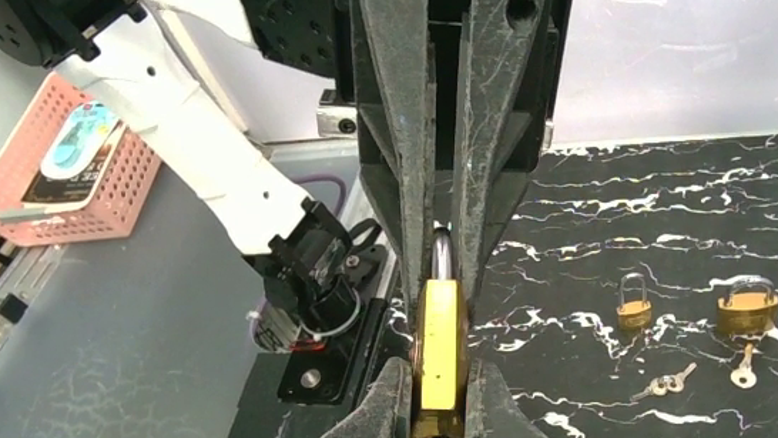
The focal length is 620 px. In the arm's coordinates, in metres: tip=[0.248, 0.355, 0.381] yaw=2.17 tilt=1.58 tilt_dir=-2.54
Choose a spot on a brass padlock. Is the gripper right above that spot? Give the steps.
Brass padlock: at (747, 307)
Spot straight below the gripper: (445, 373)
Offset right in the image ≈ 0.175 m
Offset up in the image ≈ 0.239 m
Image right, in the arm's axes = (cos(yaw), sin(yaw)) = (cos(2.17), sin(2.17)) = (-0.564, 0.826)
Image up, in the arm's axes = (-sin(yaw), cos(yaw)) = (-0.826, -0.564)
Move = offset right × image right + offset up × image up = 0.175 × (-0.564, 0.826) + 0.239 × (-0.826, -0.564) = (-0.296, 0.010) m
Target = tip + move = (0.248, 0.355) + (-0.296, 0.010) = (-0.048, 0.365) m
Distance to move = √((-0.296)² + 0.010²) = 0.296 m
Lined up (within 0.02 m)? 0.296 ≥ 0.02, so no
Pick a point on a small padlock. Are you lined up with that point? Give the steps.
Small padlock: at (634, 311)
Spot straight below the gripper: (445, 373)
Offset right in the image ≈ 0.086 m
Offset up in the image ≈ 0.261 m
Image right, in the arm's axes = (cos(yaw), sin(yaw)) = (cos(2.17), sin(2.17)) = (-0.564, 0.826)
Image up, in the arm's axes = (-sin(yaw), cos(yaw)) = (-0.826, -0.564)
Move = offset right × image right + offset up × image up = 0.086 × (-0.564, 0.826) + 0.261 × (-0.826, -0.564) = (-0.264, -0.076) m
Target = tip + move = (0.248, 0.355) + (-0.264, -0.076) = (-0.016, 0.279) m
Distance to move = √((-0.264)² + (-0.076)²) = 0.275 m
Lined up (within 0.02 m)? 0.275 ≥ 0.02, so no
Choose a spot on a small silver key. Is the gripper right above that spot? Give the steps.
Small silver key: at (656, 390)
Spot straight below the gripper: (445, 373)
Offset right in the image ≈ 0.093 m
Offset up in the image ≈ 0.196 m, after correcting for the viewing angle (in raw pixels, the point is below the landing spot)
Image right, in the arm's axes = (cos(yaw), sin(yaw)) = (cos(2.17), sin(2.17)) = (-0.564, 0.826)
Image up, in the arm's axes = (-sin(yaw), cos(yaw)) = (-0.826, -0.564)
Move = offset right × image right + offset up × image up = 0.093 × (-0.564, 0.826) + 0.196 × (-0.826, -0.564) = (-0.214, -0.034) m
Target = tip + move = (0.248, 0.355) + (-0.214, -0.034) = (0.034, 0.321) m
Distance to move = √((-0.214)² + (-0.034)²) = 0.217 m
Lined up (within 0.02 m)? 0.217 ≥ 0.02, so no
